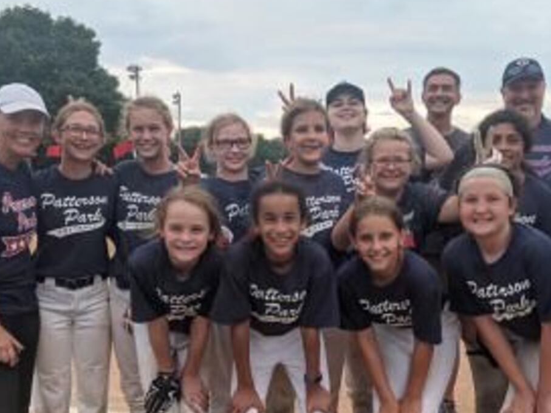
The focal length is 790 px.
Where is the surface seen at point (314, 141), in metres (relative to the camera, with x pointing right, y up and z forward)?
(0.20, 0.32, 4.00)

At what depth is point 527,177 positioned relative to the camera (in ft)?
12.4

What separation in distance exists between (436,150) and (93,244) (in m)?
1.90

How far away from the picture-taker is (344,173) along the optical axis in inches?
171

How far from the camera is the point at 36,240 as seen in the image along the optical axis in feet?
13.0

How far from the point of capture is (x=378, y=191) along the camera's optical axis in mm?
3807

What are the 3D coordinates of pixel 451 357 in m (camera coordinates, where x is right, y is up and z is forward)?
(0.83, -0.72, 3.69)

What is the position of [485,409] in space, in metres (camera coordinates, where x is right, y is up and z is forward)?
(1.09, -1.06, 4.02)

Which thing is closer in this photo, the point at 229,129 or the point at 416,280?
the point at 416,280

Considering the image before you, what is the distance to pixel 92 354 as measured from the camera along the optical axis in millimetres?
4027

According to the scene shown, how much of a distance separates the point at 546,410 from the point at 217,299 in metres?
1.53

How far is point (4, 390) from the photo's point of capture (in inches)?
143

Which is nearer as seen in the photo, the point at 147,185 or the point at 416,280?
the point at 416,280

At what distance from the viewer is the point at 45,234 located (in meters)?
3.91

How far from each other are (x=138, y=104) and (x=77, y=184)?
1.75 ft

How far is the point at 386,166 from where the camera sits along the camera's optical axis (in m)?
3.75

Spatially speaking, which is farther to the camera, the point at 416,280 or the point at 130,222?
the point at 130,222

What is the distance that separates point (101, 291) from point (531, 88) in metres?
2.66

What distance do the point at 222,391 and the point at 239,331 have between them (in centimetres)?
46

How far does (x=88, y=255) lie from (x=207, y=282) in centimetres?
68

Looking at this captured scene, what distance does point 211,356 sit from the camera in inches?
153
